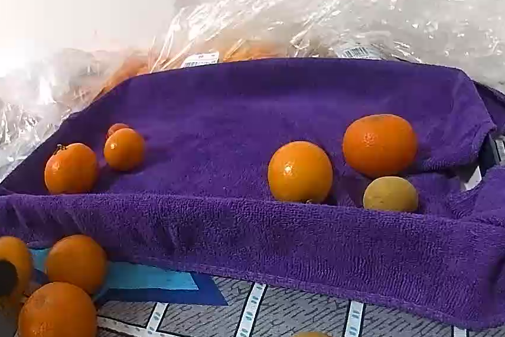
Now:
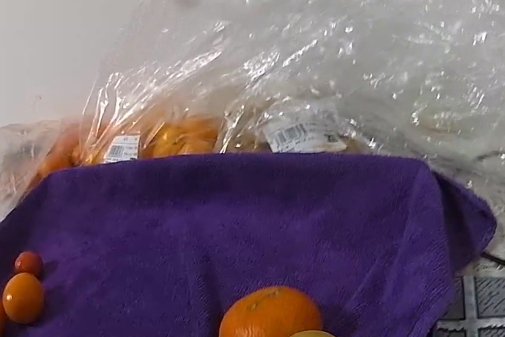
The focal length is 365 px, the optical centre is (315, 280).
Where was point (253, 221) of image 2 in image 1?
[332, 104]
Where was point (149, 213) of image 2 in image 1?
[236, 102]
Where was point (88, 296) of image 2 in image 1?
[191, 148]
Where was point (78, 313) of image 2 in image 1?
[183, 158]
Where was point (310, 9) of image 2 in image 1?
out of view
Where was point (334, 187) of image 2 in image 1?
[396, 83]
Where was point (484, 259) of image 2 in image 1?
out of view
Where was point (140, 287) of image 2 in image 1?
[245, 138]
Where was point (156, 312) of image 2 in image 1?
[265, 149]
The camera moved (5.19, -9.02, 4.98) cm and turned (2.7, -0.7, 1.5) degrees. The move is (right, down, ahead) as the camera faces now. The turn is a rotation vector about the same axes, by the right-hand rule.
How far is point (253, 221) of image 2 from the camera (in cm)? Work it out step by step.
In image 1: (332, 104)
Lens distortion: too large to triangulate
Estimated depth ~ 22.1 cm
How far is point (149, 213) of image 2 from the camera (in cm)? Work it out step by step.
In image 1: (236, 102)
Lens distortion: too large to triangulate
Estimated depth ~ 24.3 cm
